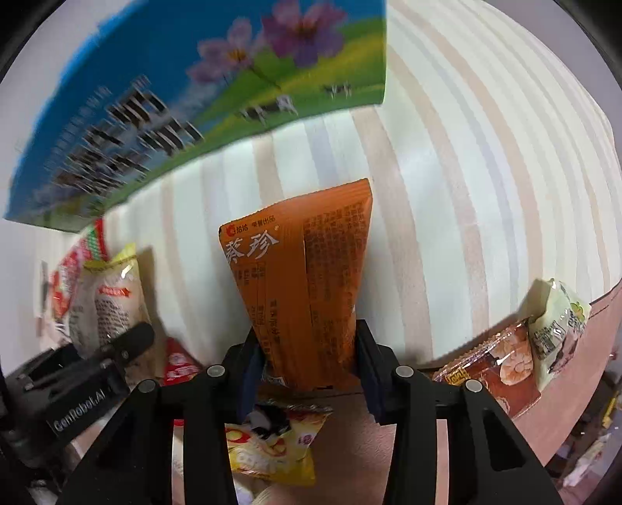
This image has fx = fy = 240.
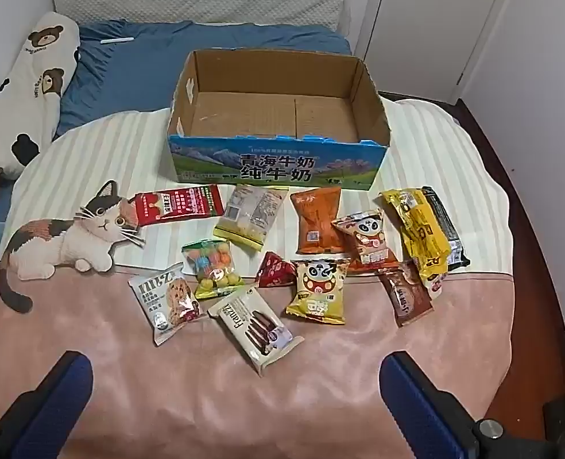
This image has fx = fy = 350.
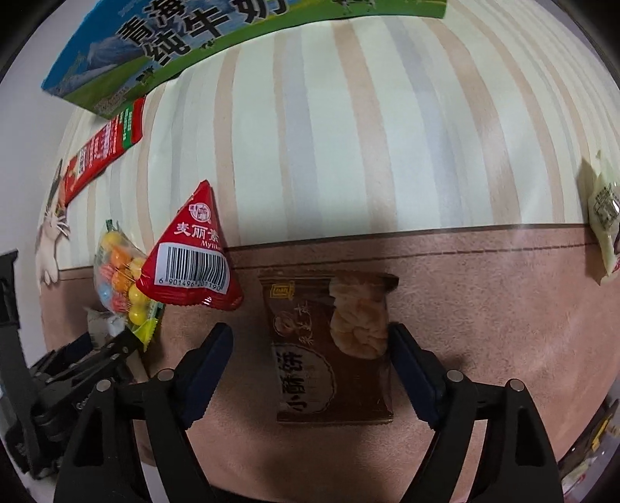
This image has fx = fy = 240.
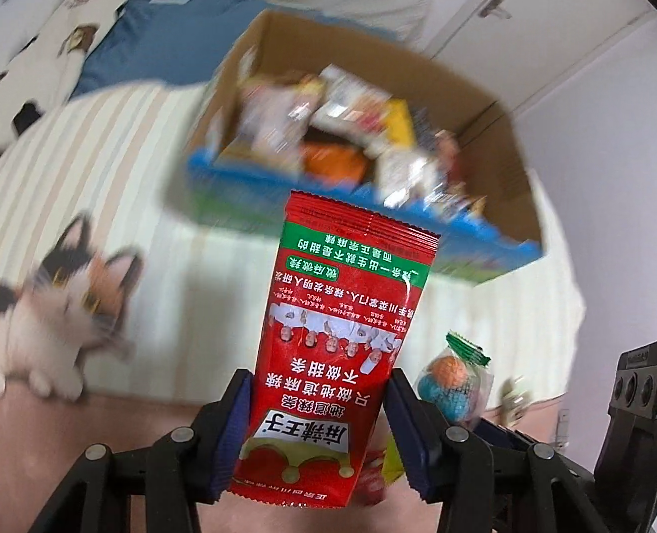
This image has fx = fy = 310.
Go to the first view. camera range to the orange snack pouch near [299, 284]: 8.2 cm
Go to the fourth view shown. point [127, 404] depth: 19.8 cm
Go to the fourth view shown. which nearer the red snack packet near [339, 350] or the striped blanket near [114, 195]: the red snack packet
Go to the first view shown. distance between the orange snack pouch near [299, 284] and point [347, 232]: 2.4 cm
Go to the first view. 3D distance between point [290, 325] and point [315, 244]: 3.1 cm
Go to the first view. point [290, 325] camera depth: 8.6 cm
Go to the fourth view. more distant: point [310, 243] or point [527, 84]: point [527, 84]
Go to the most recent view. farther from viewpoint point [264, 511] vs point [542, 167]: point [542, 167]
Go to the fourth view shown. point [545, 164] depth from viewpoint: 152.0 cm
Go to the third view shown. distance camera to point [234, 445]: 12.3 cm
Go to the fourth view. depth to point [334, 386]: 9.9 cm
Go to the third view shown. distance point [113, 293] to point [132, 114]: 13.1 cm
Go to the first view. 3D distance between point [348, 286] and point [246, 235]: 4.0 cm
